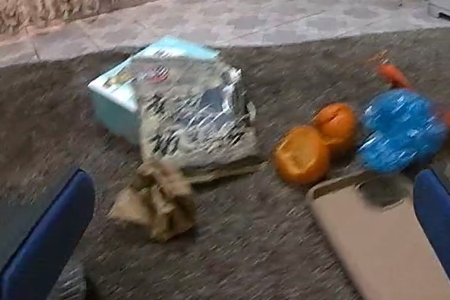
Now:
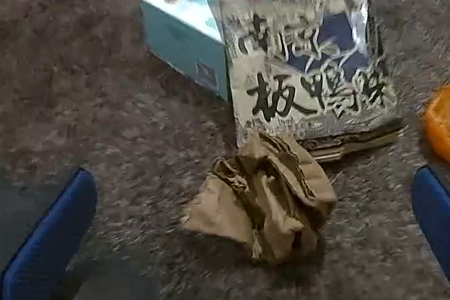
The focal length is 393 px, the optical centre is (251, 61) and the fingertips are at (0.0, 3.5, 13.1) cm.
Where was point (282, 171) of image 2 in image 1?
[160, 180]
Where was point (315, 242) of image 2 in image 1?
[189, 226]
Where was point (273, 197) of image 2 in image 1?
[158, 196]
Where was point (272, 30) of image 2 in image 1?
[167, 102]
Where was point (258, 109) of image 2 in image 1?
[156, 150]
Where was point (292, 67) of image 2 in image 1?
[179, 124]
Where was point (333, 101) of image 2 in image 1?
[205, 144]
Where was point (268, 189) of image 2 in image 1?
[156, 193]
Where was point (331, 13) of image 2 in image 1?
[210, 88]
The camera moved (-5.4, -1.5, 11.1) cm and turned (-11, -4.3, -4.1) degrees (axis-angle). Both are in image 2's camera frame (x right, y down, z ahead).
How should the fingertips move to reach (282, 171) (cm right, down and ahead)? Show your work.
Match in image 1: (160, 180)
Lens distortion: too large to triangulate
Estimated depth ≈ 13.6 cm
Right of the camera = (x − centre x) × depth / focal length = (282 − 251) × 13.6 / 393 = 1.1 cm
Down from the camera = (y − centre y) × depth / focal length = (171 − 61) × 13.6 / 393 = 3.8 cm
Offset = (right, down, depth) − fingertips = (1.1, 3.8, 13.6) − (0.0, 3.5, 13.1) = (1.1, 0.3, 0.5) cm
Between the fingers? yes
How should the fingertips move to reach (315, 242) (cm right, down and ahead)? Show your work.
Match in image 1: (189, 226)
Lens distortion: large, but it mostly cancels out here
Without the rotation = (189, 226) rotated by (11, 4.3, 4.1) degrees = (213, 138)
Disparity in y = 138 − 242 = -104 px
Pixels from centre = 138 − 61 = 77 px
Depth = (focal length × move down − pixels from centre × move ahead) / disparity = (393 × (-1.5) − 77 × 11.1) / (-104) = (-589.5 − 854.7) / (-104) = -1444.2 / (-104) = 13.9 cm
Right of the camera ≈ 2.5 cm
Down from the camera ≈ 7.0 cm
Offset = (right, down, depth) − fingertips = (2.5, 7.0, 13.9) − (0.0, 3.5, 13.1) = (2.5, 3.5, 0.8) cm
Between the fingers? no
